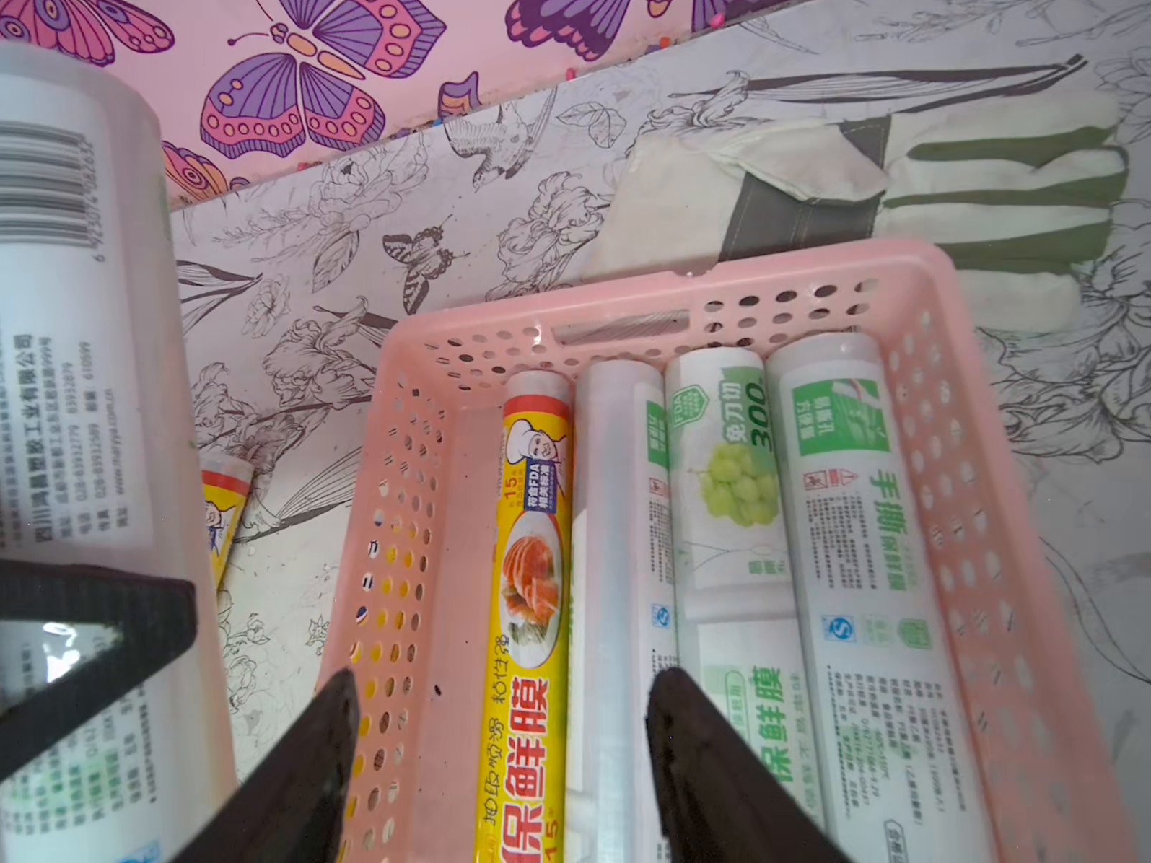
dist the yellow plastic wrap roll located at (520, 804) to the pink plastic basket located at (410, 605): 99 millimetres
